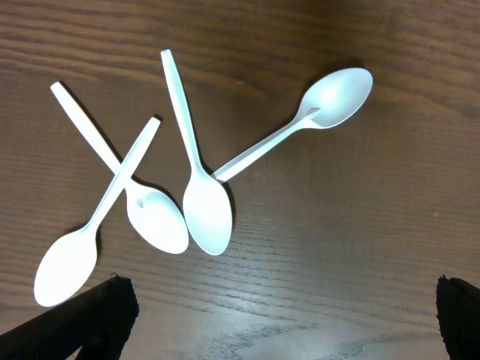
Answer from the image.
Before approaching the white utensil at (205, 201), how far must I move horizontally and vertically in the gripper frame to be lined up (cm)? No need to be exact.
left 6, down 6
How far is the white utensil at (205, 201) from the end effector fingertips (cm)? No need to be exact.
17
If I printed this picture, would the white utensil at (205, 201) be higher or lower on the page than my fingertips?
higher
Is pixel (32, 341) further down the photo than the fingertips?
yes
